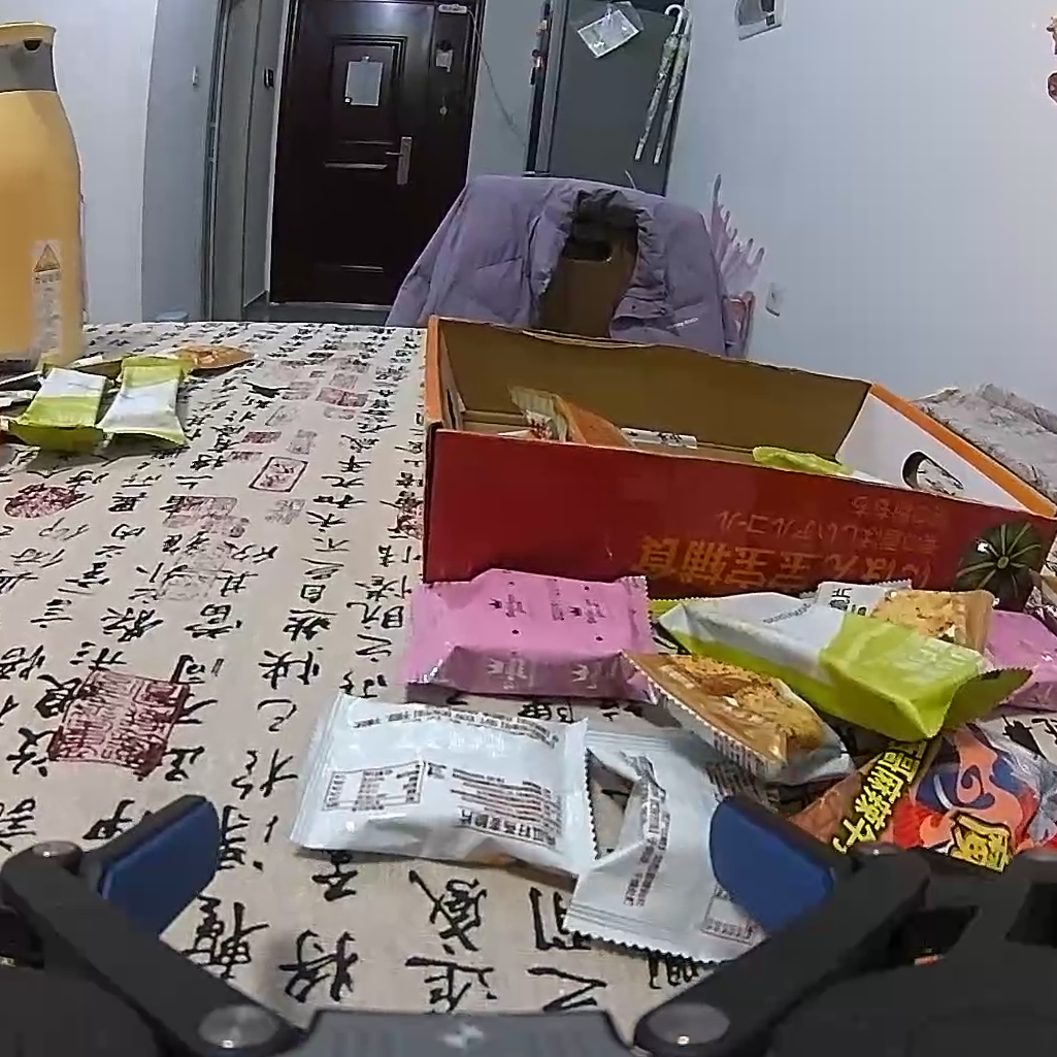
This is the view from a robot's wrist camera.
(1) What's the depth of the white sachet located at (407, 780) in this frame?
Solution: Roughly 0.205 m.
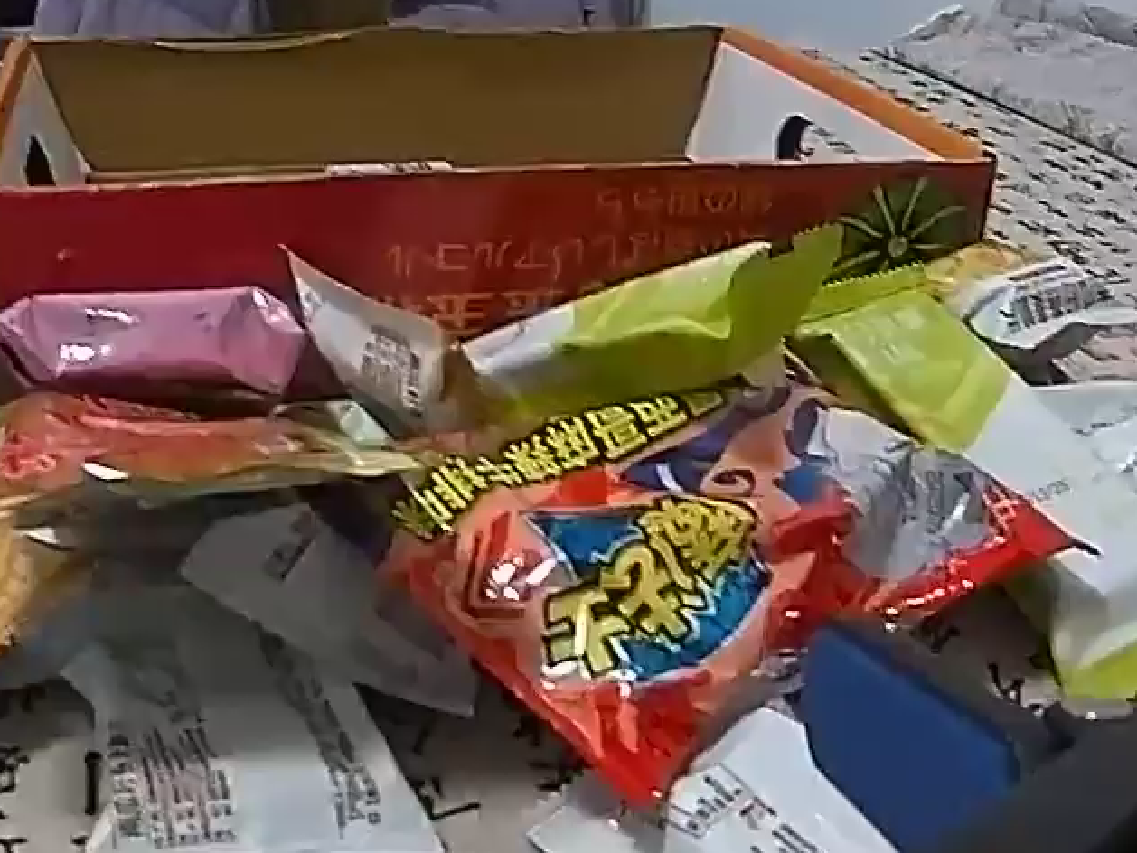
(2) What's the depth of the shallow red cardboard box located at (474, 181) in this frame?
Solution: Roughly 0.377 m.
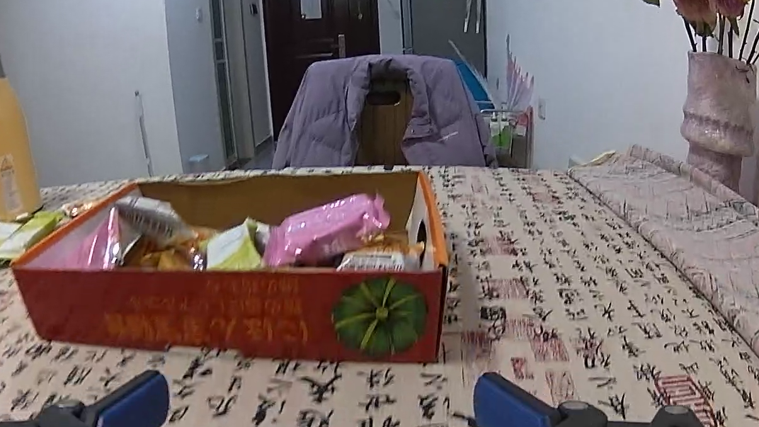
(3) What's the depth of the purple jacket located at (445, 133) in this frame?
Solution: Roughly 1.210 m.
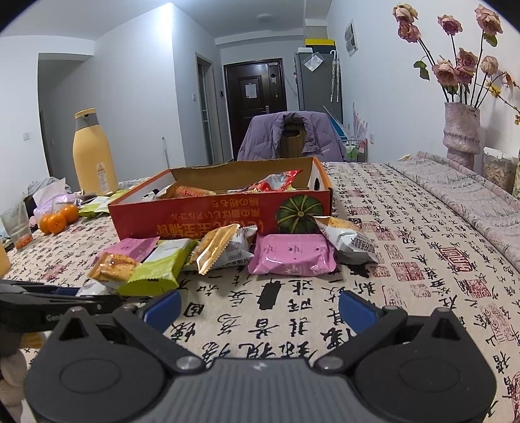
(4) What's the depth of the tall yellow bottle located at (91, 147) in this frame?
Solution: Roughly 0.585 m.
